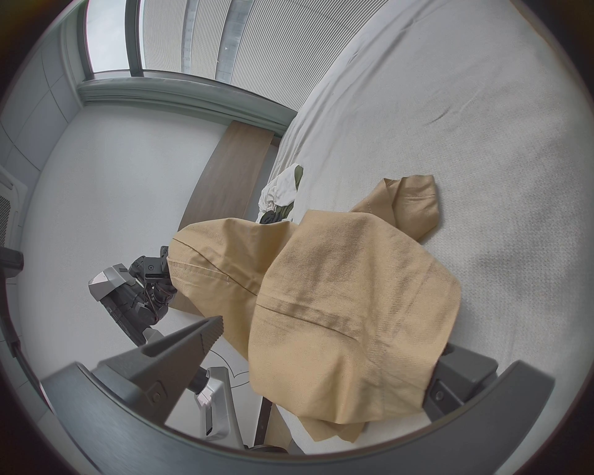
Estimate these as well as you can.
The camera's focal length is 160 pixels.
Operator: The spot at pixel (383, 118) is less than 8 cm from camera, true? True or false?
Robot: false
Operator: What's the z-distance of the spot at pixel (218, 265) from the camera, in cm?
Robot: around 17.2 cm
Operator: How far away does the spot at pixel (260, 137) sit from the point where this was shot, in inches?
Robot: around 46.8 in
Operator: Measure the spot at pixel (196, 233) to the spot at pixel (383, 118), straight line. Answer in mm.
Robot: around 323 mm
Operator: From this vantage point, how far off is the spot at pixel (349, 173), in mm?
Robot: around 240 mm
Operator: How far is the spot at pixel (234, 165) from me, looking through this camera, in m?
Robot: around 1.073 m
